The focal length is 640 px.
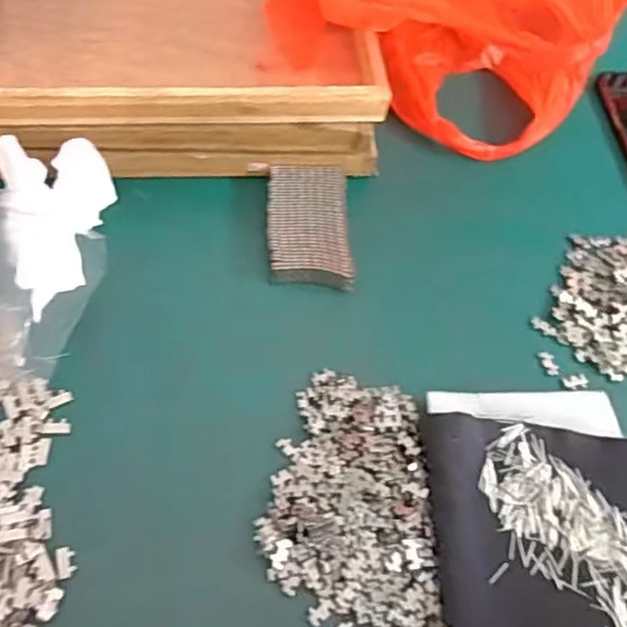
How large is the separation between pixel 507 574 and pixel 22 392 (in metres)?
0.333

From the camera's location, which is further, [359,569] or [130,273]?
[130,273]

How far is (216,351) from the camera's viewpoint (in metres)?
0.462

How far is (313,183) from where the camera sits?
529mm

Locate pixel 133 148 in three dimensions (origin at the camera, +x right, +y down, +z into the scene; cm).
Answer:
(-14.4, -13.2, 49.5)

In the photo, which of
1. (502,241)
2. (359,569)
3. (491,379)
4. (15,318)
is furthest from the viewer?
(502,241)

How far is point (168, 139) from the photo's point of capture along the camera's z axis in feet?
1.626

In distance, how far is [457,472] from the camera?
16.78 inches

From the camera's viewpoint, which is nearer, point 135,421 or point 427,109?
point 135,421

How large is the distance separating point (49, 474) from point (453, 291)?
332mm

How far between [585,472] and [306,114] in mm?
329

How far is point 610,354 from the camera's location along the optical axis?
50.9 cm

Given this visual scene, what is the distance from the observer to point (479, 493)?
0.426 meters

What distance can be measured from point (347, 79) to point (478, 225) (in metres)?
0.168

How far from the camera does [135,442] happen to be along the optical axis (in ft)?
1.373

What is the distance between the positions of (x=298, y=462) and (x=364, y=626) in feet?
0.338

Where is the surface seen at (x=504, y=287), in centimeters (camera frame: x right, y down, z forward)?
(15.4, -2.2, 53.5)

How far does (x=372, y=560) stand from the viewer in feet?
1.305

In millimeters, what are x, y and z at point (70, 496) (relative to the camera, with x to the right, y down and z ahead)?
(-154, 116, 393)

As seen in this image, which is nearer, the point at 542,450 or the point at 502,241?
the point at 542,450

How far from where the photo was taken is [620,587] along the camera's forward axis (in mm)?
415

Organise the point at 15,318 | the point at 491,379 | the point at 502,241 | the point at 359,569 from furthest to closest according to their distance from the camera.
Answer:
the point at 502,241 > the point at 491,379 > the point at 15,318 > the point at 359,569

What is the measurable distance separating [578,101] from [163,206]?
0.427 m
